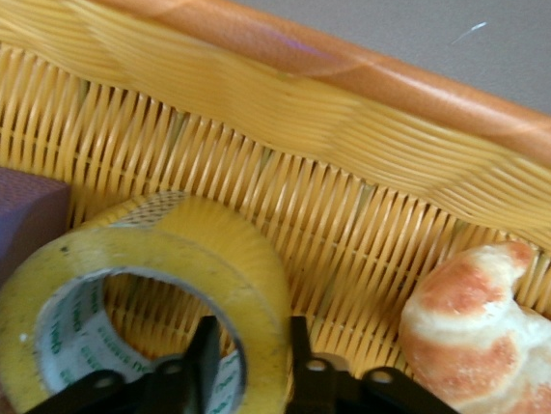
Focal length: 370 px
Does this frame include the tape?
yes
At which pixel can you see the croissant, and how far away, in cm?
column 478, row 333, 13.3 cm
